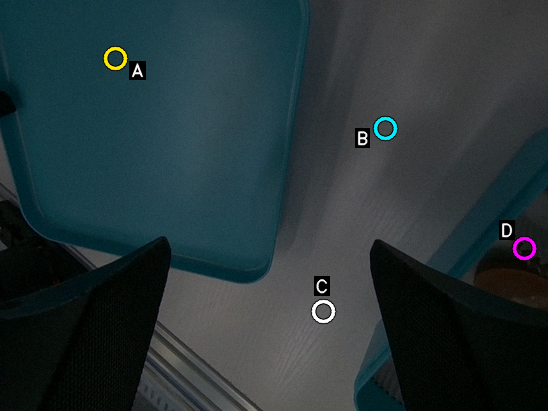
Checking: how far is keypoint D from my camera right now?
It's roughly 15.0cm from the lens.
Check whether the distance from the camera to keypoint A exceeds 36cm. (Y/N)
N
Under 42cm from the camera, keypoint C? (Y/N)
Y
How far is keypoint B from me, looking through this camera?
It's roughly 19.2cm from the lens.
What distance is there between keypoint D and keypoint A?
Somewhere around 23.7cm.
